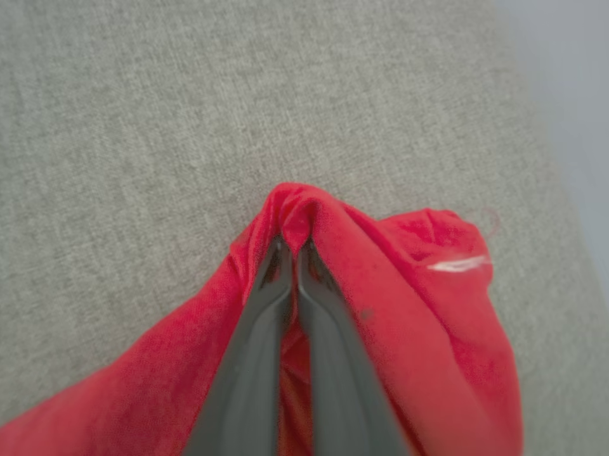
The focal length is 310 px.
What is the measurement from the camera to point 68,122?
0.283 feet

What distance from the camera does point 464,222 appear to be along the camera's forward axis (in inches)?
5.01

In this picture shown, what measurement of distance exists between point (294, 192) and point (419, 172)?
5.5 cm

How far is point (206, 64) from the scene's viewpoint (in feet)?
0.327

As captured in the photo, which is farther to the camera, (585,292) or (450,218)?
(585,292)

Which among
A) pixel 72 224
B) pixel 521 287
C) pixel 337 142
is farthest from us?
pixel 521 287

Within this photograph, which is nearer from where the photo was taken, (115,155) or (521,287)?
(115,155)

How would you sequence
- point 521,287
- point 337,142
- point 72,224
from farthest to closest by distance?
point 521,287, point 337,142, point 72,224

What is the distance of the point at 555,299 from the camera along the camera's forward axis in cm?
15.2

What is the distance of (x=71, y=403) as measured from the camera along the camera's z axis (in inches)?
3.18

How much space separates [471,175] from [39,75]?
16.2 cm

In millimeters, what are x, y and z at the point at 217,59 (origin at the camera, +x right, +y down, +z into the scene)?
(-29, -57, 101)

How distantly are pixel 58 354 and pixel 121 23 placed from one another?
102 millimetres

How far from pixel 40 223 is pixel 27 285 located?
0.058 feet

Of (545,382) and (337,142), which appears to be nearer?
(337,142)

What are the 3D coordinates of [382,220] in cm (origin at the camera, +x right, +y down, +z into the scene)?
(2.9, -0.3, 11.6)

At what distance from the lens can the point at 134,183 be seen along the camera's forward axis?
0.091m

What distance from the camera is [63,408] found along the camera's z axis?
8.0 cm

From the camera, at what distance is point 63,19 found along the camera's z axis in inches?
3.43

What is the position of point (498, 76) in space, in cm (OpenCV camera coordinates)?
(9.3, -7.3, 14.9)

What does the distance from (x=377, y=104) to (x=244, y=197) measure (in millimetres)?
65

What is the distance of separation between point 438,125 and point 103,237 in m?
0.132

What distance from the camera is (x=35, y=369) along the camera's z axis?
8.0cm
